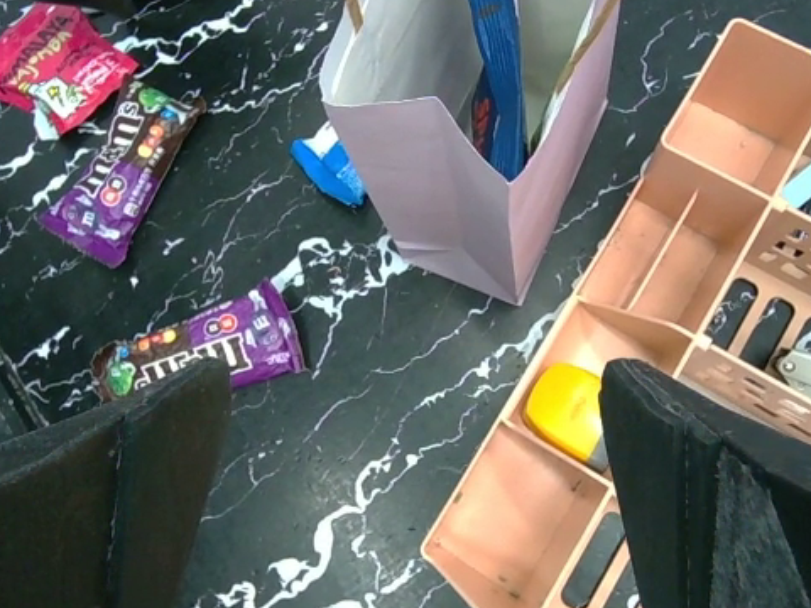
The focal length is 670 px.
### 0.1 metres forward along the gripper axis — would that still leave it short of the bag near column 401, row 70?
yes

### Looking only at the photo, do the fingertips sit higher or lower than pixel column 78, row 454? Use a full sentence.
In the photo, the fingertips appear higher than pixel column 78, row 454.

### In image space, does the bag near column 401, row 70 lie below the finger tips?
No.

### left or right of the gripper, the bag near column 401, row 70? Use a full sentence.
The bag near column 401, row 70 lies to the gripper's left.

